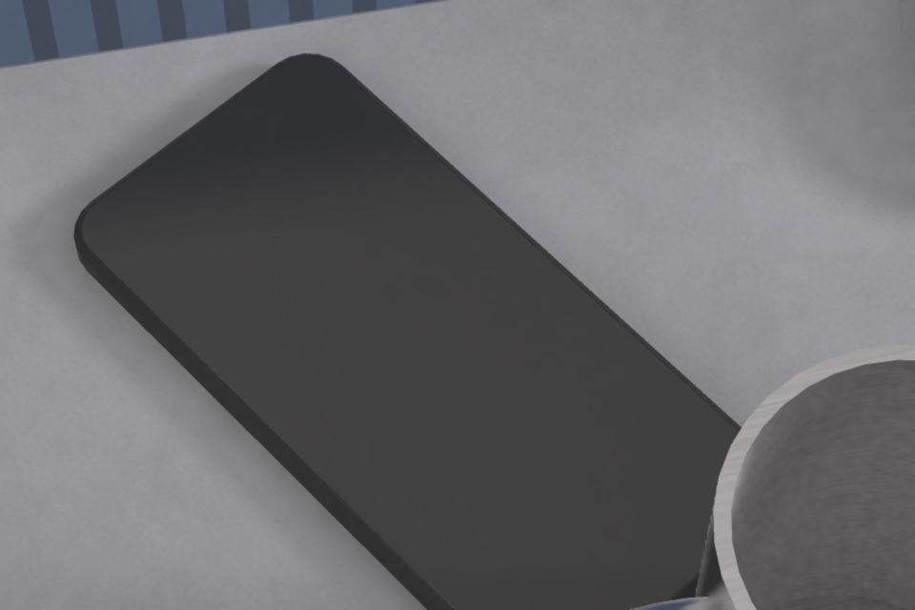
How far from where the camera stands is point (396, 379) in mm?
596

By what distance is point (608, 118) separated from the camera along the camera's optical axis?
0.64 meters

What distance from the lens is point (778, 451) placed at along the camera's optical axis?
1.648 feet

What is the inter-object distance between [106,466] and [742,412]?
0.14 meters

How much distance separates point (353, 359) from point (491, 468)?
0.128 feet

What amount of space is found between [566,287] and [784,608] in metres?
0.09

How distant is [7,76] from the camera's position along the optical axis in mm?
644

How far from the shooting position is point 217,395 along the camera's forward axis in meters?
0.60

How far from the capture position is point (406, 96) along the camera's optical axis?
0.64m

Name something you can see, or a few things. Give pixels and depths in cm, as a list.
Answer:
- phone (413, 353): 59.9 cm

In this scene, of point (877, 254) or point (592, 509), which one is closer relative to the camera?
point (592, 509)

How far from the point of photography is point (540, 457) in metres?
0.59

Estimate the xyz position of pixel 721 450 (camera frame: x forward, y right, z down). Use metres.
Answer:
(0.588, 0.055, 0.031)

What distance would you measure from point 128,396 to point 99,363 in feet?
0.04

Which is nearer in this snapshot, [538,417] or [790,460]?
[790,460]

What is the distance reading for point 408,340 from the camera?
60.1cm

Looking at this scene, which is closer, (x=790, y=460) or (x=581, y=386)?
(x=790, y=460)

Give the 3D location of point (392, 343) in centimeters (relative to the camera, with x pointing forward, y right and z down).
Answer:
(60.1, -1.4, 0.8)
